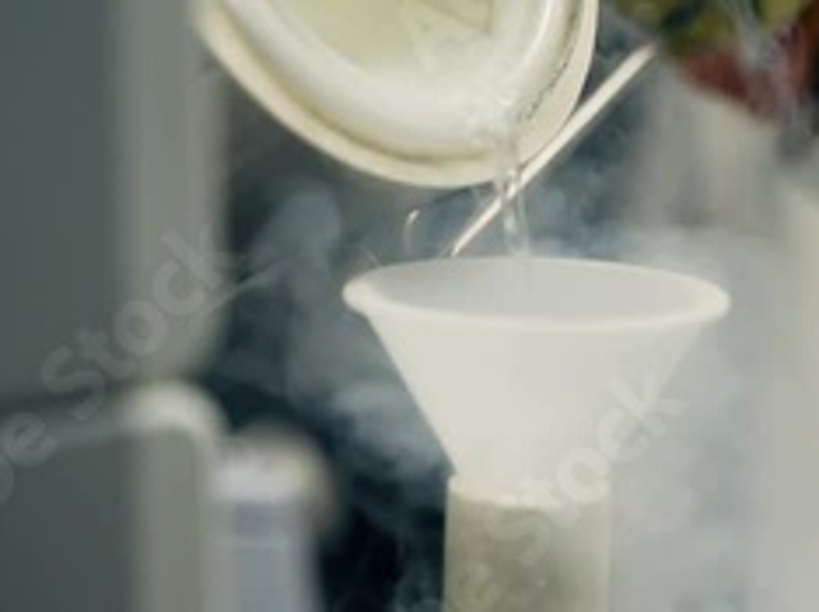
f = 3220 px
Prompt: camera to the metal rod near (558, 145) distance pls
A rough figure will do.
Response: Measured from the camera, the metal rod near (558, 145) is 896 mm away.

Prompt: Guess how far point (411, 582) is from the lens. A rough figure will do.
Response: From where the picture was taken, point (411, 582) is about 904 mm away.

Prompt: How far is the white plastic funnel from me, looking through this camera? A rough figure will do.
Response: From the lens, the white plastic funnel is about 809 mm away.

Prompt: What's the camera's distance to point (334, 40)? A rough figure will do.
Response: Point (334, 40) appears at a camera distance of 819 mm.

